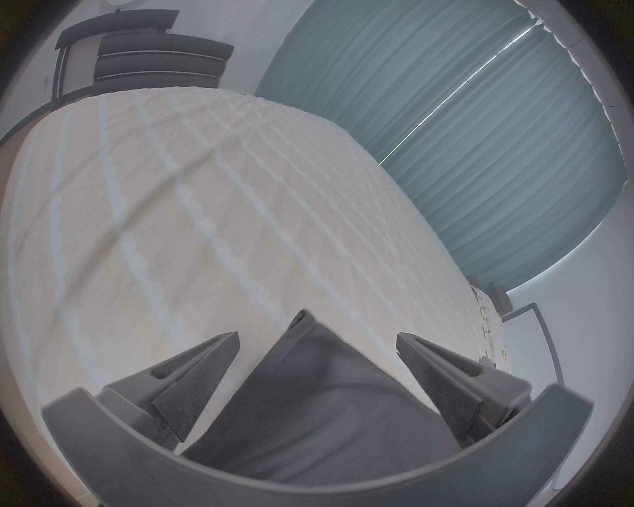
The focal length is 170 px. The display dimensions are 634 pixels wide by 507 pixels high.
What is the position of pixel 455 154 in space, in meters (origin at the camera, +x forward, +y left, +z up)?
(0.924, -1.015, 0.724)

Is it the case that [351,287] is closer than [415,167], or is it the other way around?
[351,287]

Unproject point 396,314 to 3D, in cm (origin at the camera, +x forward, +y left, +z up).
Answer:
(27.4, -14.0, -10.5)

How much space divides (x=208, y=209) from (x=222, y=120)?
10.02 inches

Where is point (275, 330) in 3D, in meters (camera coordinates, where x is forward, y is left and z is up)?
(0.152, 0.039, -0.073)

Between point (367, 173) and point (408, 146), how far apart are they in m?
0.813

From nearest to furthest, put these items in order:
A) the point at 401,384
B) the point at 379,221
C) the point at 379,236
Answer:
the point at 401,384 → the point at 379,236 → the point at 379,221

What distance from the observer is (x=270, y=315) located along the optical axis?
0.516 feet

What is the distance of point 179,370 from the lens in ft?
0.154

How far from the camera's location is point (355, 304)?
231mm

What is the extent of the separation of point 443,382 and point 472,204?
1574mm

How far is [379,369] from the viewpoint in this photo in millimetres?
189

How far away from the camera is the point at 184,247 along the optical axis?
137 millimetres

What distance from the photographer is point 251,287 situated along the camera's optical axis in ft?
0.525

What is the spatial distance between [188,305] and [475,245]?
1787 mm

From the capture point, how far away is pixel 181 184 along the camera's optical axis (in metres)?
0.161

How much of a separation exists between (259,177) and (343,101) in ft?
4.807

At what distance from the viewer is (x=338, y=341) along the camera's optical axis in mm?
172

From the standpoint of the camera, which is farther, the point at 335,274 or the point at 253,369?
the point at 335,274

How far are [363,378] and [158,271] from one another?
0.756 ft

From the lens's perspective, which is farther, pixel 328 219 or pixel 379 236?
pixel 379 236

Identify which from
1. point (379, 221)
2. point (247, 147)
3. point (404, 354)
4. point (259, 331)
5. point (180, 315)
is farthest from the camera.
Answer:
point (379, 221)

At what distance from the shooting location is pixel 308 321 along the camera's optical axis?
164mm
